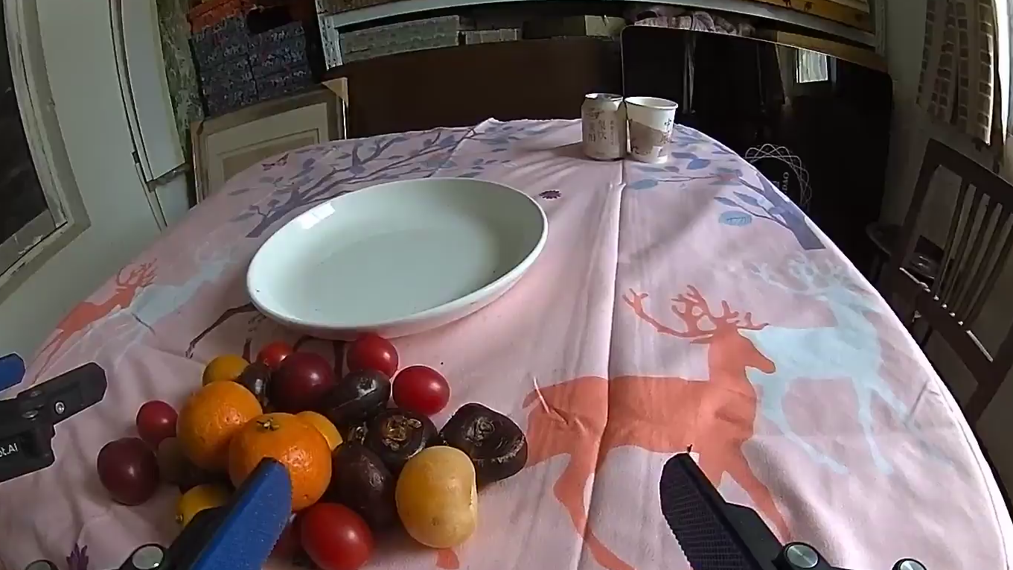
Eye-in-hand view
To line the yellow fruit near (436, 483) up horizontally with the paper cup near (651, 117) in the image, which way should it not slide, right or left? left
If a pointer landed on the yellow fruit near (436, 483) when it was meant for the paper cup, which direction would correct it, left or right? right
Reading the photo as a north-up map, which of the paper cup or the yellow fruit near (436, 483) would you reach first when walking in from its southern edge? the yellow fruit
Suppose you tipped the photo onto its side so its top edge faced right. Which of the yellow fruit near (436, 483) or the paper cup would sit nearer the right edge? the paper cup
